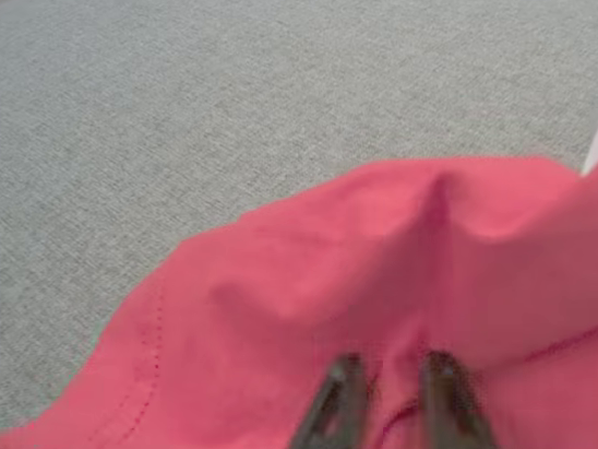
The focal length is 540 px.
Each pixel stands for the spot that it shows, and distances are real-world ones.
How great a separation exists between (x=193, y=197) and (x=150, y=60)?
105 millimetres

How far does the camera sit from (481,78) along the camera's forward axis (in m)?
0.211

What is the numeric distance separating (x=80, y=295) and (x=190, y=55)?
13.6cm

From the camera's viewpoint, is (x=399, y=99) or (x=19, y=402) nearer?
(x=19, y=402)

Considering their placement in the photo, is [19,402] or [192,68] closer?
[19,402]

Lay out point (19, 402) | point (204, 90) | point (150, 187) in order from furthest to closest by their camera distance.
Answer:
point (204, 90)
point (150, 187)
point (19, 402)

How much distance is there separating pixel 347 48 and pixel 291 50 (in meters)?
0.024

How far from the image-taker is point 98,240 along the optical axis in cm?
18.4

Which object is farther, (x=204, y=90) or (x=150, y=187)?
(x=204, y=90)

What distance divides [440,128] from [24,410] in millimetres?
154

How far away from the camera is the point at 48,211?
201mm

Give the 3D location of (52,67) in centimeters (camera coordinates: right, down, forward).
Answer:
(-11.2, -7.1, 28.4)

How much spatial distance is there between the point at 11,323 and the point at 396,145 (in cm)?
13.2

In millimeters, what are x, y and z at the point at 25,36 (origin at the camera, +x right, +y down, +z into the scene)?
(-141, -96, 323)

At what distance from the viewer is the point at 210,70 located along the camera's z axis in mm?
251

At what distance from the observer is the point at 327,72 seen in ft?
0.760

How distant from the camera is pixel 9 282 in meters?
0.181

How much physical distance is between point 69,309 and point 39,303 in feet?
0.038

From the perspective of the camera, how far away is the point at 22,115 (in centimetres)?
25.5

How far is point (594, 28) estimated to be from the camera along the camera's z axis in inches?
9.08

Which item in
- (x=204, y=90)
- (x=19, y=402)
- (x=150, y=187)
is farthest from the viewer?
(x=204, y=90)

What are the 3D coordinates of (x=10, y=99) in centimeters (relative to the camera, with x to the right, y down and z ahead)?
(-12.5, -5.3, 26.8)

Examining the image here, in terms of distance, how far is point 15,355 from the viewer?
0.525ft
